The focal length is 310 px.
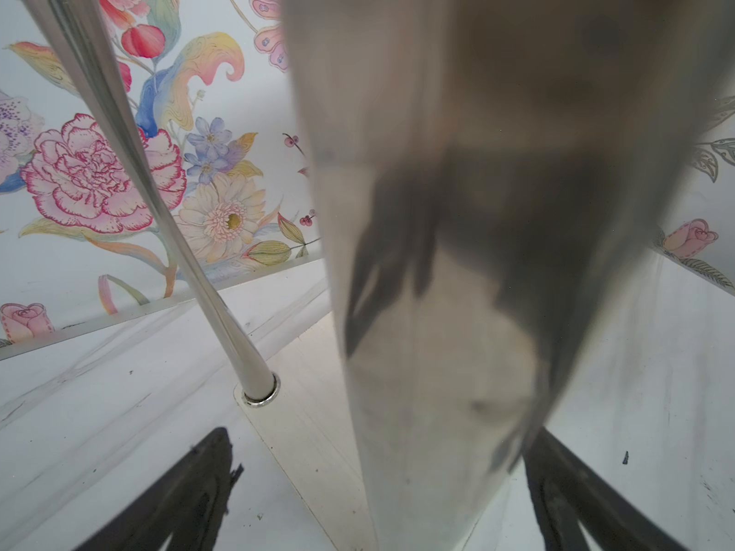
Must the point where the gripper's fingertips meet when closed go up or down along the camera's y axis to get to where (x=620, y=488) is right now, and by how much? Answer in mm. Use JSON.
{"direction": "down", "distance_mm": 121}

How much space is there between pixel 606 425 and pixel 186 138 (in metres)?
0.546

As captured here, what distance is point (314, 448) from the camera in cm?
23.4

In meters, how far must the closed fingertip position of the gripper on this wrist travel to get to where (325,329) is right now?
0.219

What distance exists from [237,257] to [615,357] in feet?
1.707

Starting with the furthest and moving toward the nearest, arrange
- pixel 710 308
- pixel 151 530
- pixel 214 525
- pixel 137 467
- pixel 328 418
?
1. pixel 710 308
2. pixel 137 467
3. pixel 328 418
4. pixel 214 525
5. pixel 151 530

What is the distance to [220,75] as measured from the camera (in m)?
0.362

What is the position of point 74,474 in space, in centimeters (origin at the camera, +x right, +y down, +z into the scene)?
(-26.4, 16.8, 29.4)

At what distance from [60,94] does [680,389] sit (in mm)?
699

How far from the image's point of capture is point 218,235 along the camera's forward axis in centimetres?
46.3

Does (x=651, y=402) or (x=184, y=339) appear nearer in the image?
(x=651, y=402)

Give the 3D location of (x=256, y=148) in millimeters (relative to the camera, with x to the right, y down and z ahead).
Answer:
(-150, -162, 422)

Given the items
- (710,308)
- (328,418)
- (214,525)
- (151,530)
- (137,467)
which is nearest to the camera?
(151,530)

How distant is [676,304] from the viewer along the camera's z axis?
39.1cm

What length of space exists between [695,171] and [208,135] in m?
0.708

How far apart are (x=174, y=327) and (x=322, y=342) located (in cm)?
23.5

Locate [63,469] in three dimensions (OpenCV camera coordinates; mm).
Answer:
(-278, 166, 298)

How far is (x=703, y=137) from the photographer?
43.6 cm

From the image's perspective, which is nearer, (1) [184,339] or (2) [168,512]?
(2) [168,512]

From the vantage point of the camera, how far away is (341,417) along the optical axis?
249 millimetres

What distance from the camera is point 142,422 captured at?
0.324 m

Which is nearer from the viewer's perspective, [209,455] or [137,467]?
[209,455]

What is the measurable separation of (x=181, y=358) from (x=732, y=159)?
0.776 metres

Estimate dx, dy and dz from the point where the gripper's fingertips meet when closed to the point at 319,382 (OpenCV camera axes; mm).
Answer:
(-43, 37, 175)

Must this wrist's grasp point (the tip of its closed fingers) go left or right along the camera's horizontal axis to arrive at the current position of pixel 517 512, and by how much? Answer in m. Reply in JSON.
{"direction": "right", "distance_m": 0.120}

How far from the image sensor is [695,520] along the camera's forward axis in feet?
0.793

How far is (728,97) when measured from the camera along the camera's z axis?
402 millimetres
